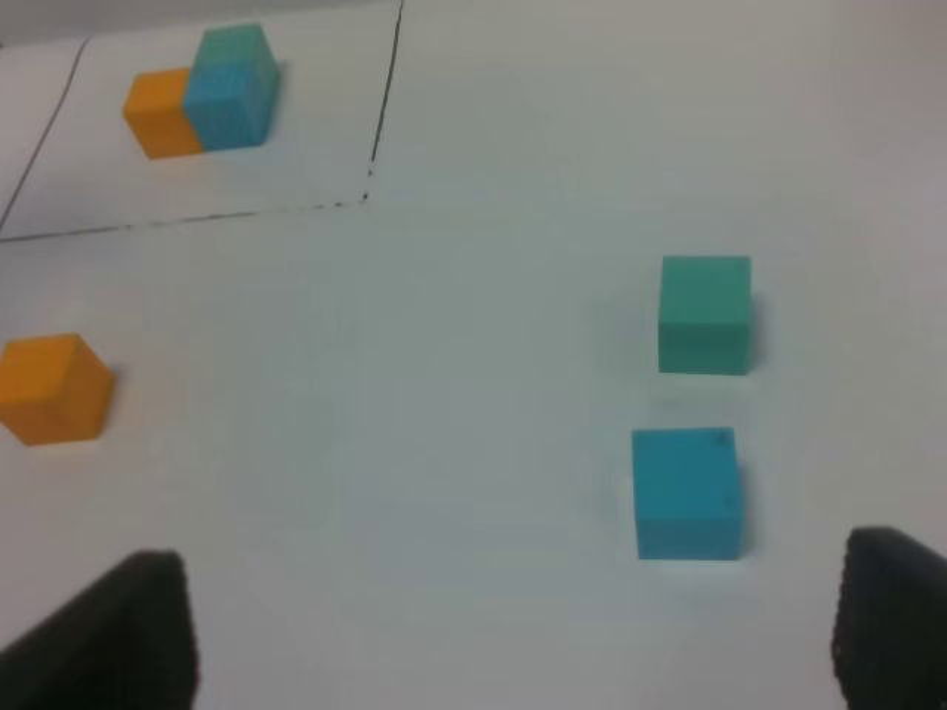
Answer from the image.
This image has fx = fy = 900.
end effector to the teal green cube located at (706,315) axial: 268 millimetres.
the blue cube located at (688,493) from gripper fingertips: 244 millimetres.
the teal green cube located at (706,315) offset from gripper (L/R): Right 106 millimetres.
